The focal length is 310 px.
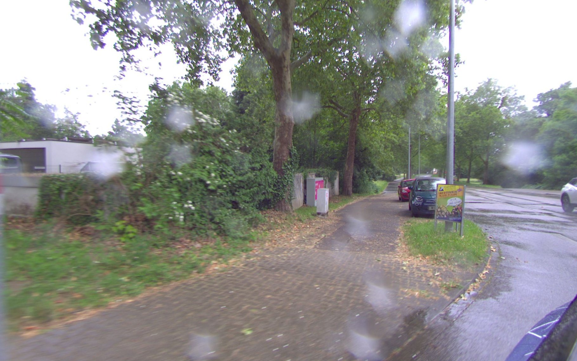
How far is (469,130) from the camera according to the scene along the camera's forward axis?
56.3 metres

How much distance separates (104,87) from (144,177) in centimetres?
179

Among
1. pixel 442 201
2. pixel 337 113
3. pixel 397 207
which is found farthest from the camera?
pixel 337 113

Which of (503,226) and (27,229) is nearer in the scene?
(27,229)

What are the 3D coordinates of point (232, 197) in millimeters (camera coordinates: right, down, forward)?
(-1442, 430, 8074)

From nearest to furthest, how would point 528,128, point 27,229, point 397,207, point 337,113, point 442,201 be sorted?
1. point 27,229
2. point 442,201
3. point 397,207
4. point 337,113
5. point 528,128

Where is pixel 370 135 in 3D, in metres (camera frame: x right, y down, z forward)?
(9.61, -5.06, 37.01)

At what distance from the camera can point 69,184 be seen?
20.3ft

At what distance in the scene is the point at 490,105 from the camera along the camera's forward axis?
176ft

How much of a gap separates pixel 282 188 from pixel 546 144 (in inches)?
1692

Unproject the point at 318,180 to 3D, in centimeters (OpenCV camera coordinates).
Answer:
(167, 1, 1788)

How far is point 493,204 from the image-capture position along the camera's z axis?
16848 mm

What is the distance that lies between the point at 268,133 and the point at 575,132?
4357 cm

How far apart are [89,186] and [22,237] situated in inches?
52.9

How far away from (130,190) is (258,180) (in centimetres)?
361

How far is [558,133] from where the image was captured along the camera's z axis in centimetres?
3770

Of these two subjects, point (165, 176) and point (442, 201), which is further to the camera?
point (442, 201)

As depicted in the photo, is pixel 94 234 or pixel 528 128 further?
pixel 528 128

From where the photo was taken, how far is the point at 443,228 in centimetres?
815

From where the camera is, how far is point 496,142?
55793mm

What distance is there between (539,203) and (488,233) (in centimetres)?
1250

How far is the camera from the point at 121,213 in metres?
5.72

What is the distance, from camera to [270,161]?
9.92m
